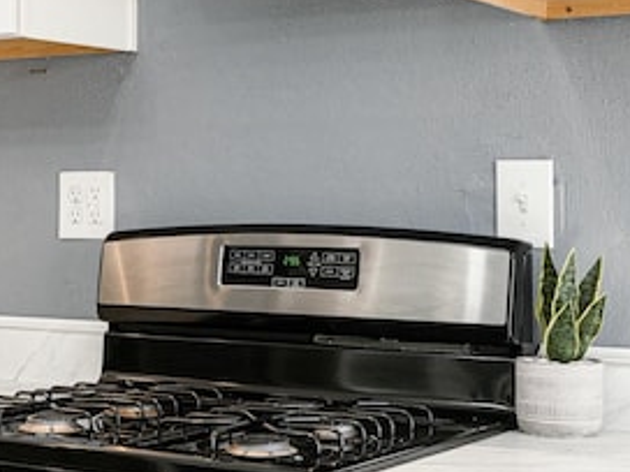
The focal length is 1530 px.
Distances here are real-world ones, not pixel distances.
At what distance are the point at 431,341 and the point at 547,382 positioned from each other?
0.22 metres

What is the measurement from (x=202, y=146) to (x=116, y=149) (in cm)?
19

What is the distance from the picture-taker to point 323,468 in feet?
6.09

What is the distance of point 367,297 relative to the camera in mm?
2368

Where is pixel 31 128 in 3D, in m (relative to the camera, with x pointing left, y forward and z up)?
(0.54, 2.87, 0.20)

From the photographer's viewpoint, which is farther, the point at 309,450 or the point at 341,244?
the point at 341,244

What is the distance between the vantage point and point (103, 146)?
279 centimetres

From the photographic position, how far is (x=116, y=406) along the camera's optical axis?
7.42 feet

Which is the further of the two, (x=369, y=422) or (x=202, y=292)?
(x=202, y=292)

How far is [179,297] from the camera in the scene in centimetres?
256

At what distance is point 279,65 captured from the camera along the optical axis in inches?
102

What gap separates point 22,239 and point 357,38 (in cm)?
81

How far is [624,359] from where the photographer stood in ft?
7.46

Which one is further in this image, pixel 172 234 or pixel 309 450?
pixel 172 234

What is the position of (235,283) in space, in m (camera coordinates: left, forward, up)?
(0.13, 2.50, -0.08)

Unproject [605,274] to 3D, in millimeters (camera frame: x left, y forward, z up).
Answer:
(-431, 2302, -57)

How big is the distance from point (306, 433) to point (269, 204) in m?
0.67

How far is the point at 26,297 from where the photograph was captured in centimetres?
288

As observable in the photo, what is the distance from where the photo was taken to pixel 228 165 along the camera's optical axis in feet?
8.66

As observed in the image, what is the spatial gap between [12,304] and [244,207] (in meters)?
0.56

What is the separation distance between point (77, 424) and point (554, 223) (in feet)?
2.56
